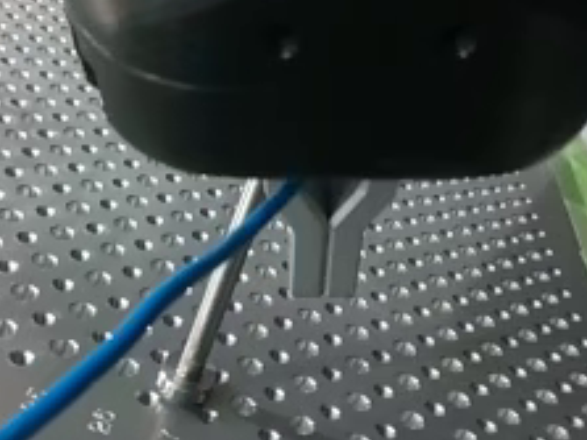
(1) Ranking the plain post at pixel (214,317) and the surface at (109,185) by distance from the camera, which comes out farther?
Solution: the surface at (109,185)
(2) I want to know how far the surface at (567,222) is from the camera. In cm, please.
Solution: 48.4 centimetres
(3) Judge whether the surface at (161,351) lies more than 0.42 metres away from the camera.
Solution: no
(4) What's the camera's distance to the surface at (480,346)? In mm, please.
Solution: 335 millimetres
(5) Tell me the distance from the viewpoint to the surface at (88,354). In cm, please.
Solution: 25.1 centimetres
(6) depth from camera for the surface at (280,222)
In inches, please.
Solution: 14.4 inches
